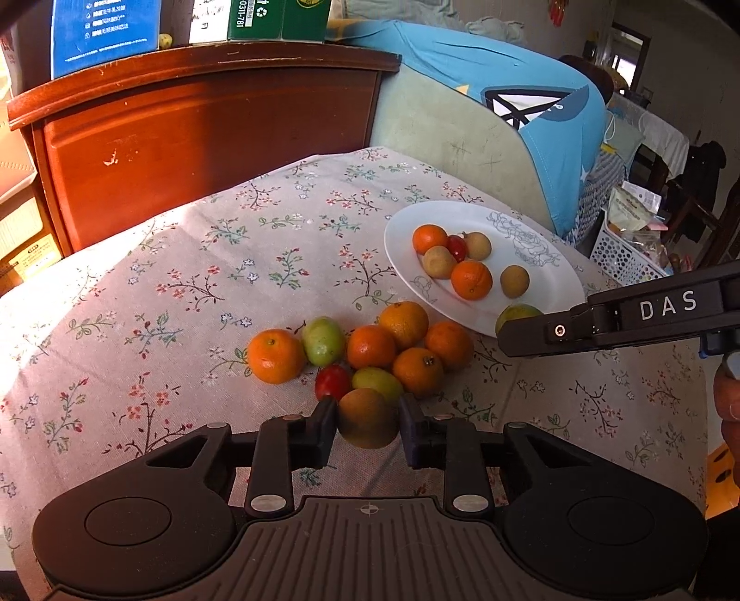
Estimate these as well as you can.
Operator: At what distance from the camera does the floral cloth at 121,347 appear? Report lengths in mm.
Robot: Around 188 mm.
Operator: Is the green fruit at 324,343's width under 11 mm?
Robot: no
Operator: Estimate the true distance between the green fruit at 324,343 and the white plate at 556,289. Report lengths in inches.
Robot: Close to 9.3 in.
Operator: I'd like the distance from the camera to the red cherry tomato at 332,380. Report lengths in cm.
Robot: It's roughly 18.6 cm from the lens.
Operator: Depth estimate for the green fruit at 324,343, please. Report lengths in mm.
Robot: Close to 199 mm.
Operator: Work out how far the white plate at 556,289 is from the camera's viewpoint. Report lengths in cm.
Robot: It's roughly 30.4 cm from the lens.
